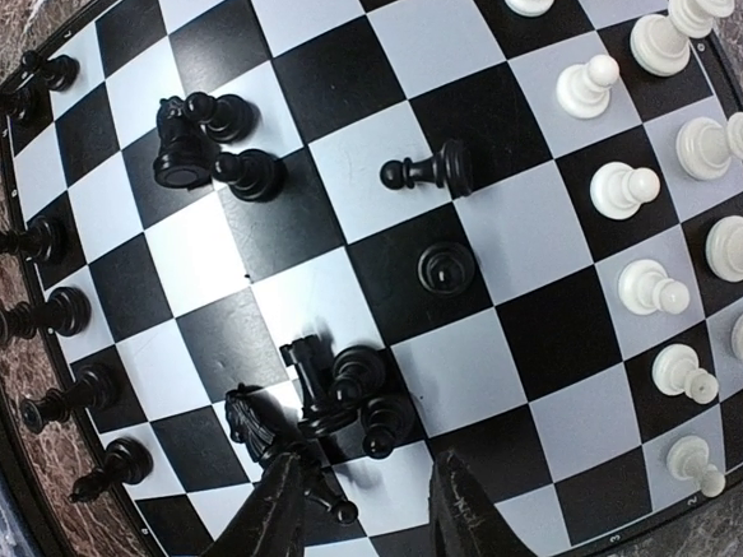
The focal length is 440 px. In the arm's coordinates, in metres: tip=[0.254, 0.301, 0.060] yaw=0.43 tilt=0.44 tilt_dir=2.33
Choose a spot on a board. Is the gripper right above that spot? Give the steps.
Board: at (530, 315)
Where the gripper would land: (377, 439)
Gap right in the image ≈ 0.043 m
Gap up in the image ≈ 0.033 m
Image right, in the arm's axes = (cos(yaw), sin(yaw)) = (cos(0.43), sin(0.43)) = (0.909, 0.417)
Image up, in the arm's axes = (-sin(yaw), cos(yaw)) = (-0.417, 0.909)
Move = gap right × image right + gap up × image up = 0.043 × (0.909, 0.417) + 0.033 × (-0.417, 0.909) = (0.025, 0.048) m
Target = tip + move = (0.254, 0.301) + (0.025, 0.048) = (0.279, 0.349) m
Distance to move = √(0.025² + 0.048²) = 0.054 m
Lined up (within 0.02 m)? 0.054 ≥ 0.02, so no
